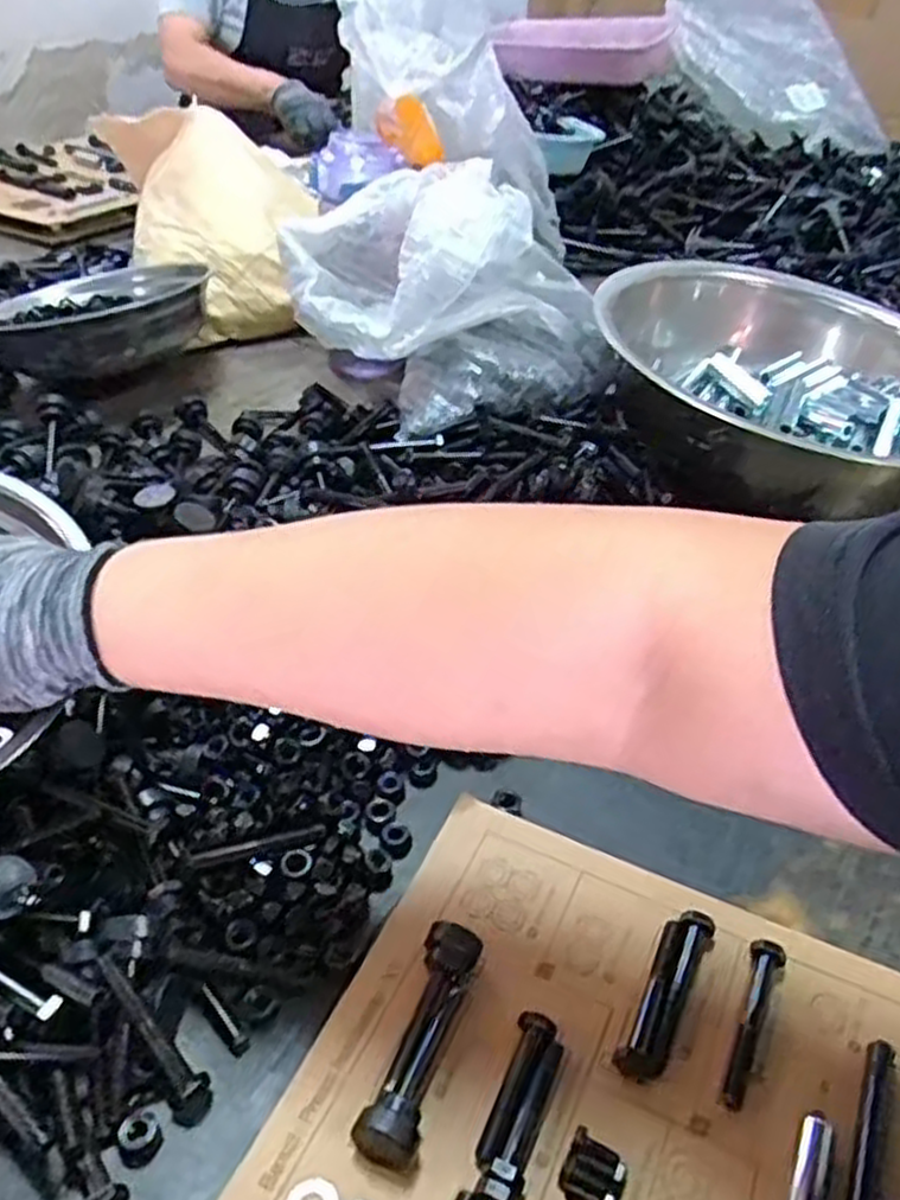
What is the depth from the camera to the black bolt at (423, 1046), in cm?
38.5
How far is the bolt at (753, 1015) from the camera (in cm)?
40.8
